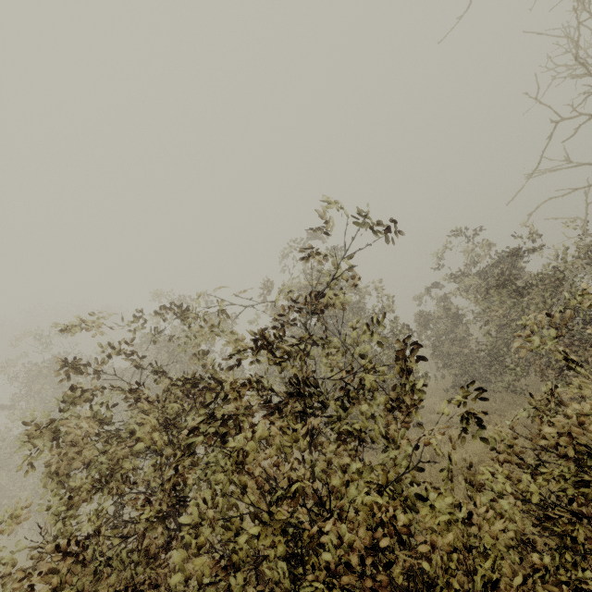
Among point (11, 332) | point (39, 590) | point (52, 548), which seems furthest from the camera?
point (11, 332)

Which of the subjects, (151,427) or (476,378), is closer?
(151,427)

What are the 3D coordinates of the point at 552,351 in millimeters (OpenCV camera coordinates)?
(1863, 399, 2148)

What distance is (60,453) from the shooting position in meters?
2.57

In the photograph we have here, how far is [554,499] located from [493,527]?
5208mm

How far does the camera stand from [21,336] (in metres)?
11.5

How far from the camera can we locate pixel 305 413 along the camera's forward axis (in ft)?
6.72

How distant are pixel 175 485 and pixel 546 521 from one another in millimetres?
2111

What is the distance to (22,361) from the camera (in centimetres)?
2667

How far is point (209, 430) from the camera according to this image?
1.91 meters

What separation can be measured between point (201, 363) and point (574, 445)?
3.47 metres

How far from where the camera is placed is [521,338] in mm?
8484

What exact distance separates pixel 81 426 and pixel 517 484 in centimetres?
324

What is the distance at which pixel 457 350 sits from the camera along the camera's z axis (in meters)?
10.1

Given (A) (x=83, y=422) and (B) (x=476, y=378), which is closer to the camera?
(A) (x=83, y=422)

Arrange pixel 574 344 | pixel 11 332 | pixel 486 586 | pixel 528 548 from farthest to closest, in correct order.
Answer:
pixel 11 332 > pixel 574 344 > pixel 528 548 > pixel 486 586

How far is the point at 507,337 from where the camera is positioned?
26.8 ft

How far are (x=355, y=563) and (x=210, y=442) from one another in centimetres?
117

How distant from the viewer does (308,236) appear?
10469 millimetres

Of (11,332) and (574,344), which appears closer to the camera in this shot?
(574,344)

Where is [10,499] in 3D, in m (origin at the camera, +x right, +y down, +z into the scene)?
(-10.33, 7.39, 10.72)

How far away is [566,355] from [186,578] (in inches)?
104
